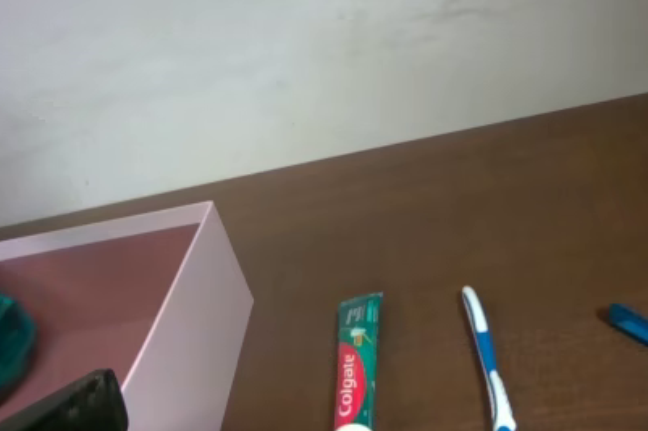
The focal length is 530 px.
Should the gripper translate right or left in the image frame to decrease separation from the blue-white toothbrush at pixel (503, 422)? Right.
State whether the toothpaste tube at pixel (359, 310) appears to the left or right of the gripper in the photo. Left.
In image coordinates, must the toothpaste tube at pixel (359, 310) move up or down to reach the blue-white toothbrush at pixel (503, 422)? Down.
